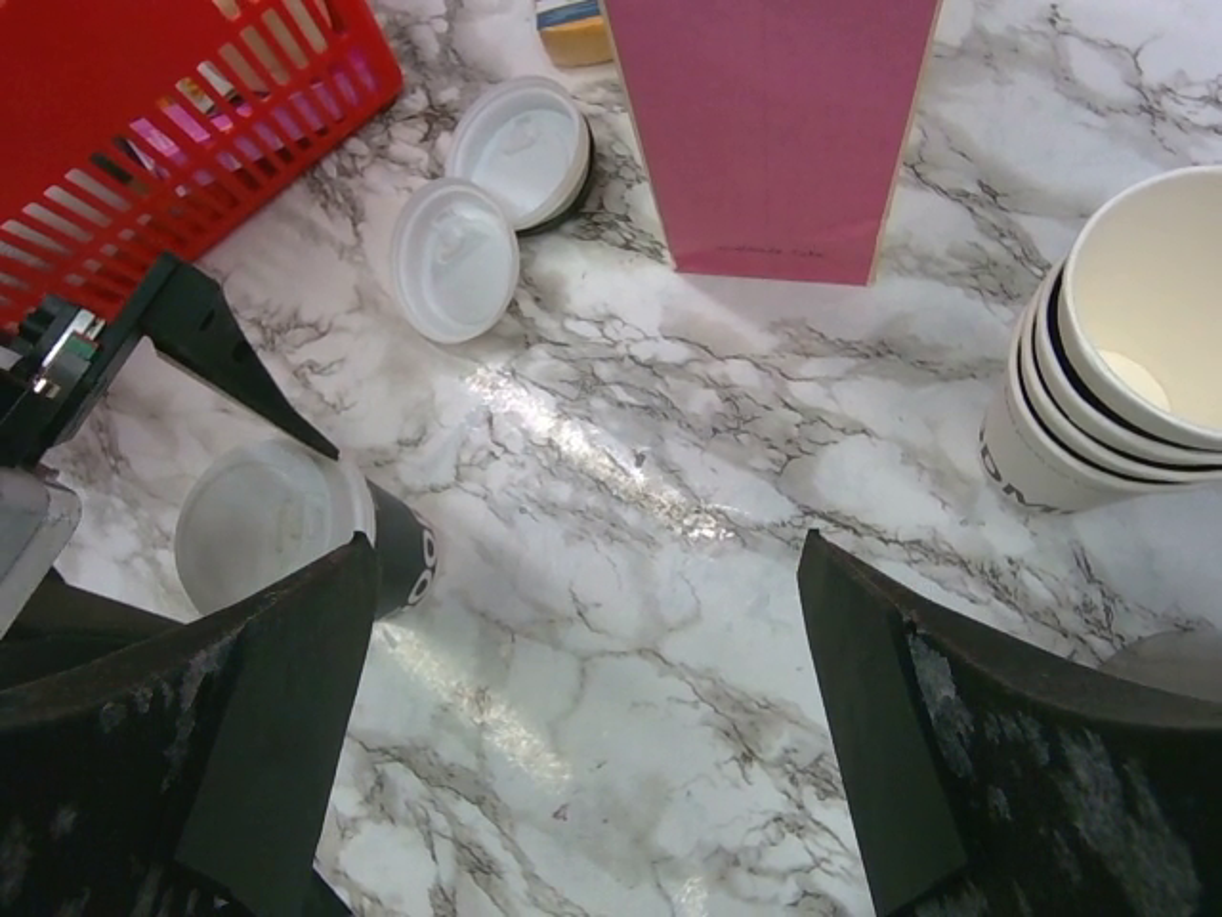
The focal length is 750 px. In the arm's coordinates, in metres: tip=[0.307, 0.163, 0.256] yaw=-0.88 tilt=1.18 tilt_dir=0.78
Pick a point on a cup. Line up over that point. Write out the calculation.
Cup: pixel (1138, 304)
Where the gripper would land: (703, 642)
Offset right in the image ≈ 0.150 m
Offset up in the image ≈ 0.085 m
Image right, in the arm's axes = (cos(yaw), sin(yaw)) = (cos(-0.88), sin(-0.88)) = (0.637, -0.771)
Image up, in the arm's axes = (-sin(yaw), cos(yaw)) = (0.771, 0.637)
Move = offset right × image right + offset up × image up = 0.150 × (0.637, -0.771) + 0.085 × (0.771, 0.637) = (0.161, -0.062) m
Goal = tip + move = (0.307, 0.163) + (0.161, -0.062) = (0.468, 0.101) m
Distance to move = √(0.161² + (-0.062)²) = 0.173 m
Lined up before moving (within 0.02 m)? 0.173 ≥ 0.02, so no
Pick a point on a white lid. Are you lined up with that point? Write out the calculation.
White lid: pixel (455, 243)
Where the gripper would land: (703, 642)
Offset right in the image ≈ -0.132 m
Offset up in the image ≈ 0.228 m
Image right, in the arm's axes = (cos(yaw), sin(yaw)) = (cos(-0.88), sin(-0.88)) = (0.637, -0.771)
Image up, in the arm's axes = (-sin(yaw), cos(yaw)) = (0.771, 0.637)
Move = offset right × image right + offset up × image up = -0.132 × (0.637, -0.771) + 0.228 × (0.771, 0.637) = (0.092, 0.247) m
Goal = tip + move = (0.307, 0.163) + (0.092, 0.247) = (0.399, 0.410) m
Distance to move = √(0.092² + 0.247²) = 0.264 m
Lined up (within 0.02 m)? 0.264 ≥ 0.02, so no
